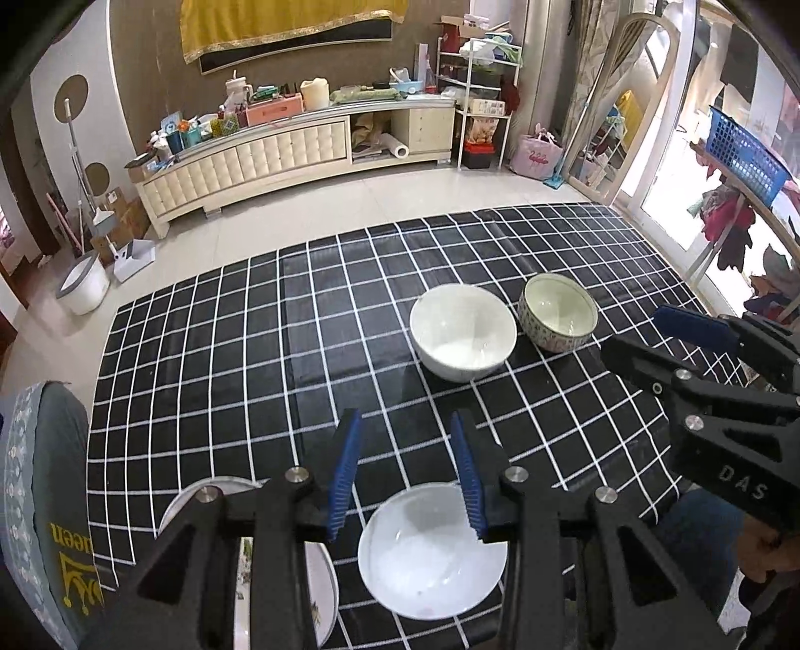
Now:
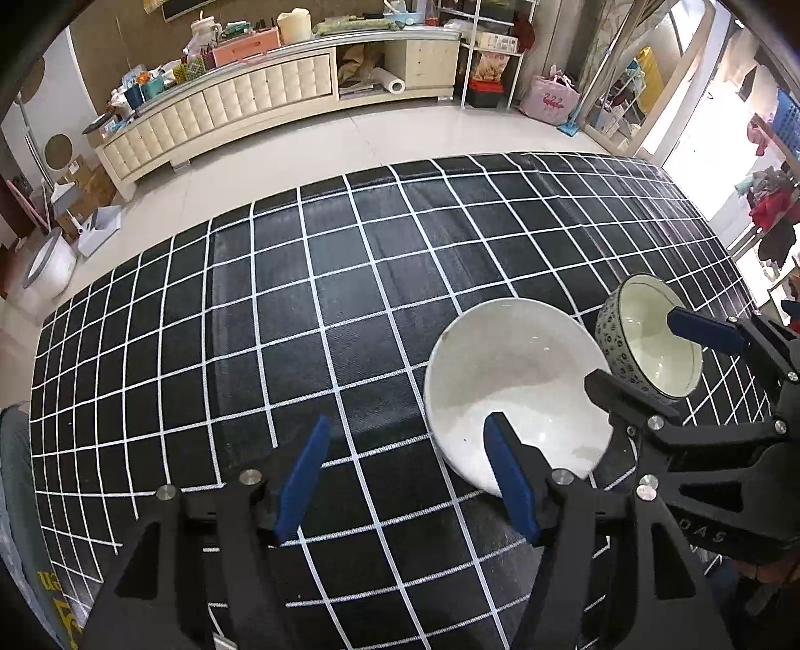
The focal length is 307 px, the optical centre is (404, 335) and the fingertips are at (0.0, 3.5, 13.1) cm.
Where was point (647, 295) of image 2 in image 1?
[557, 287]
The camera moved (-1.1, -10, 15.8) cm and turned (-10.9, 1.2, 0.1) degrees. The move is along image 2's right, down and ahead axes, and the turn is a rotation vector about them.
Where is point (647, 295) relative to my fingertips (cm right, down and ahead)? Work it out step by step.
Match in image 1: (557, 287)
Lens distortion: too large to triangulate
Depth by eye ≈ 19.9 cm
Right of the camera ≈ 20.7 cm
Down from the camera ≈ -3.4 cm
Offset = (right, down, depth) - fingertips = (20.7, -3.4, 19.9) - (0.0, 3.5, 13.1) = (20.7, -6.9, 6.8) cm
Between the fingers? no
